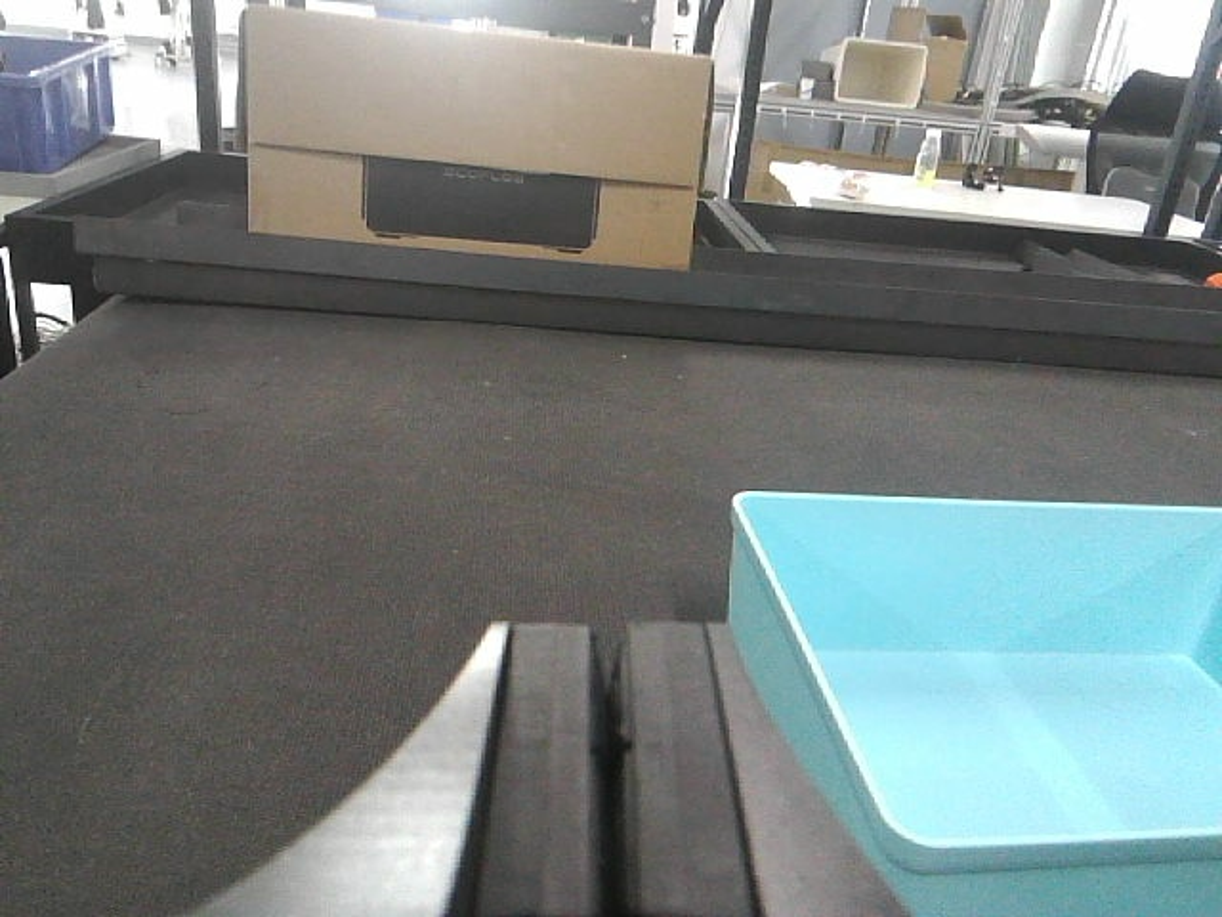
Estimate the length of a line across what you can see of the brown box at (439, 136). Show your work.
Actual span ≈ 45.8 cm
Opposite edges: (249, 119), (702, 160)
Span in the image = √((702 - 249)² + (160 - 119)²) = 455 px
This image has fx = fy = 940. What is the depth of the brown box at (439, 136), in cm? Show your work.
Depth = focal length · actual span / span in the image = 940 · 45.8 / 455 = 94.6 cm
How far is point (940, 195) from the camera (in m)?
2.42
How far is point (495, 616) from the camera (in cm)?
55.5
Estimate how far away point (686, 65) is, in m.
0.96
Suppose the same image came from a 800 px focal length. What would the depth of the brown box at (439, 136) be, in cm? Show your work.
Depth = focal length · actual span / span in the image = 800 · 45.8 / 455 = 80.5 cm
